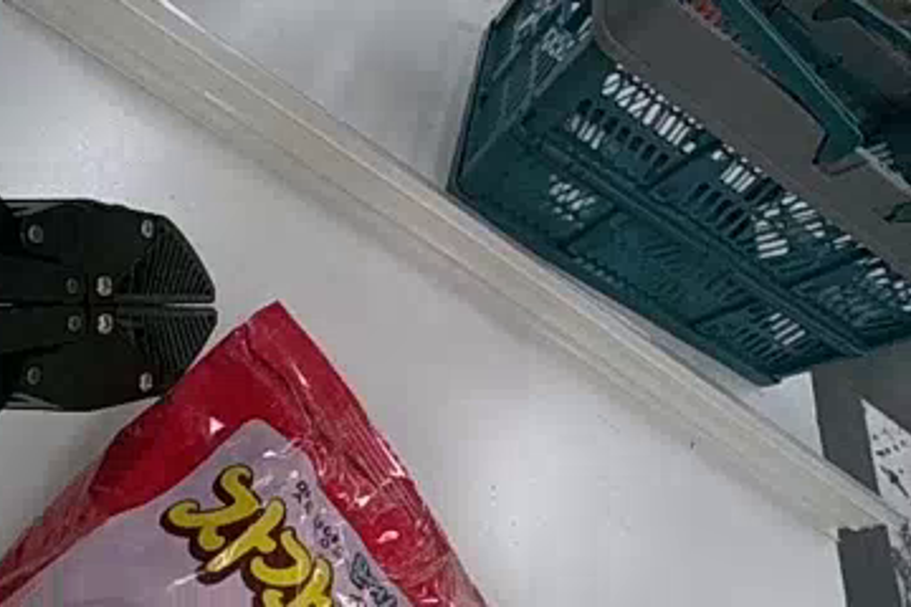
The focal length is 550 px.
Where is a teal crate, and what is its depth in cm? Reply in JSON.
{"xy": [590, 170], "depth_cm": 29.2}
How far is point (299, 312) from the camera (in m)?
0.257
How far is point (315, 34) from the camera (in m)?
0.344
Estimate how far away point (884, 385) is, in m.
2.239
